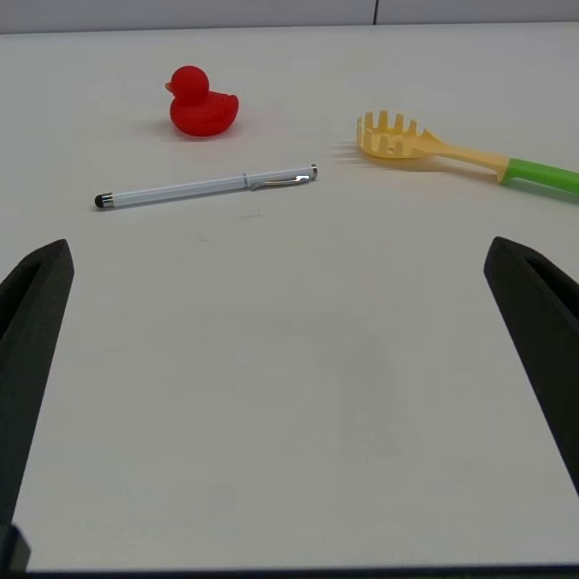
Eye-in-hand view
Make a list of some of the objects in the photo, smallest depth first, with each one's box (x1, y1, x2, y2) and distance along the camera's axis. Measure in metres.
white pen: [94, 164, 318, 209], 0.354 m
red rubber duck: [166, 66, 239, 137], 0.389 m

